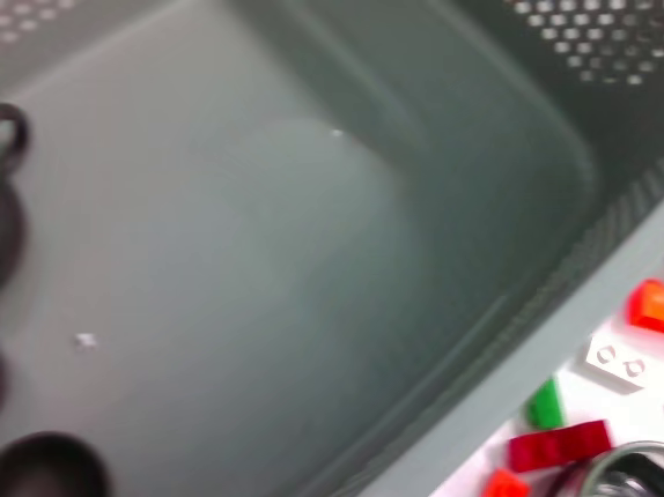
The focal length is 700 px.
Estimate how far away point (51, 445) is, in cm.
27.8
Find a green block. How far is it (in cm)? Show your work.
Position in the image: (544, 407)
Endpoints: (527, 409), (559, 402)
Span in the image = sqrt((559 - 527)^2 + (409 - 402)^2) = 33 px
Actual span ≈ 1.5 cm
Distance = focal length * actual span / span in the image = 700 * 1.5 / 33 = 31.8 cm
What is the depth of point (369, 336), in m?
0.335
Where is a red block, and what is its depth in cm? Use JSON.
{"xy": [504, 494], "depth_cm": 31.6}
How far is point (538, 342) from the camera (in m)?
0.182
